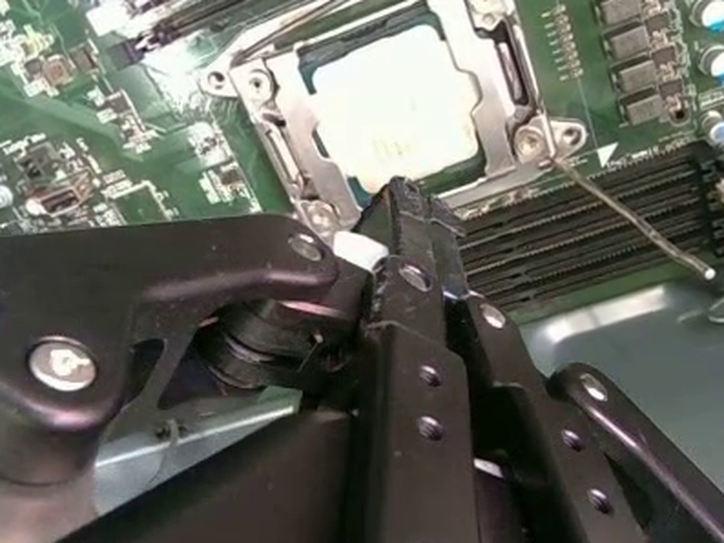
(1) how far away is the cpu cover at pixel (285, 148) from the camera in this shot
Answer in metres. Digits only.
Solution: 0.222
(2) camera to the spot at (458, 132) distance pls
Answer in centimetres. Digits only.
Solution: 21.5
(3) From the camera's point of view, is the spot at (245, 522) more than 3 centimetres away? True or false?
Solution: true
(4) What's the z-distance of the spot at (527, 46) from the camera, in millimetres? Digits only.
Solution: 208
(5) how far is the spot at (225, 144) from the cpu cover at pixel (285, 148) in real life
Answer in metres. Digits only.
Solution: 0.021
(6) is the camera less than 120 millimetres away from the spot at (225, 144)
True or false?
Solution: false
